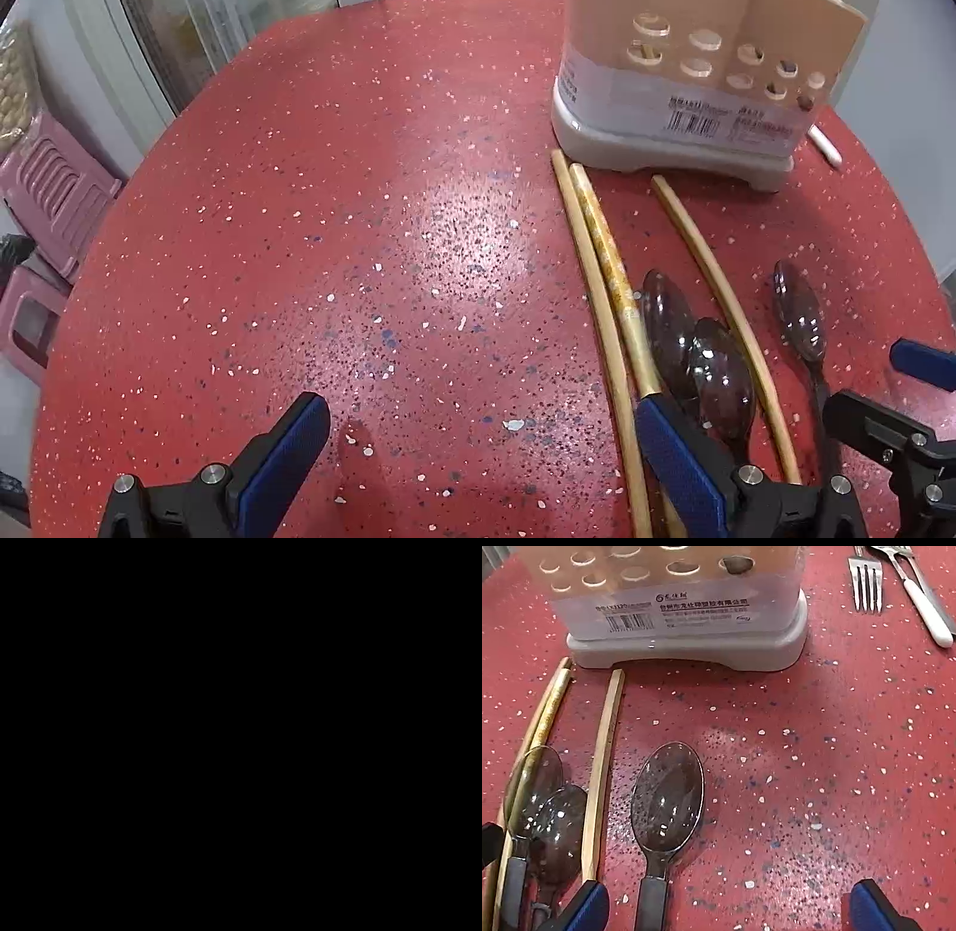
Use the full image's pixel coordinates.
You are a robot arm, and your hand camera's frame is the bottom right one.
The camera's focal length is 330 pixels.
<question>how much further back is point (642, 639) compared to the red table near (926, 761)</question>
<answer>42 mm</answer>
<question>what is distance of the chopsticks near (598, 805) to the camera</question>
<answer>148 mm</answer>
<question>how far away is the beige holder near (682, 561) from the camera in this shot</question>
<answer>137 mm</answer>
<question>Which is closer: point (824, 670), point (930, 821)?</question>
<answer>point (930, 821)</answer>
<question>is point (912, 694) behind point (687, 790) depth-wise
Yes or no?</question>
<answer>yes</answer>
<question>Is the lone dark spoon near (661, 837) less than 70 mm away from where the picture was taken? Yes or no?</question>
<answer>no</answer>
